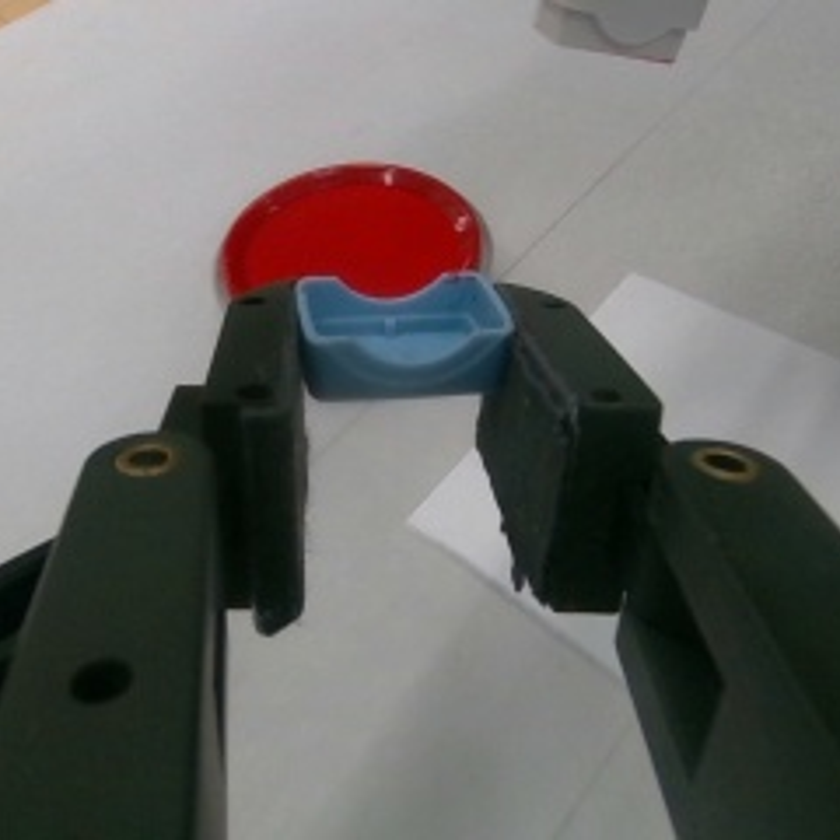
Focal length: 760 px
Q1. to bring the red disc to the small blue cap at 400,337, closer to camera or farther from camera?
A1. closer

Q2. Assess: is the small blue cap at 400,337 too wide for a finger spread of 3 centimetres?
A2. No

